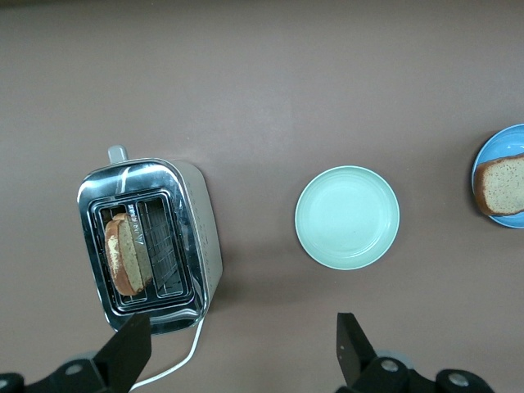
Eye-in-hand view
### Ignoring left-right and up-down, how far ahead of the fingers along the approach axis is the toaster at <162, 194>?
269 millimeters

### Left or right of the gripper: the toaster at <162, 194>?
Left

